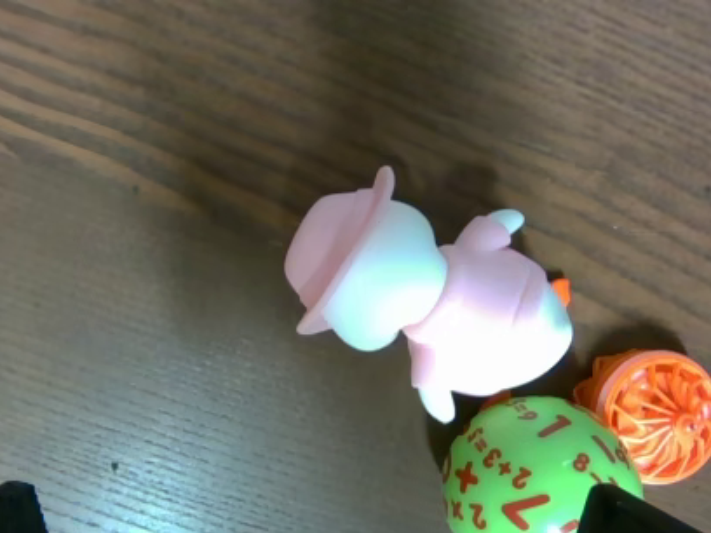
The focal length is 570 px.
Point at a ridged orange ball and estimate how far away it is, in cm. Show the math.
Pixel: (654, 413)
Opposite edges: (612, 355), (707, 462)
Size in the image = sqrt((707 - 612)**2 + (462 - 355)**2) = 143 px
Real size ~ 5.5 cm
Depth = focal length * real size / size in the image = 570 * 5.5 / 143 = 21.9 cm
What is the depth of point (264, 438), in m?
0.23
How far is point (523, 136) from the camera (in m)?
0.24
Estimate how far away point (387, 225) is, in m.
0.18
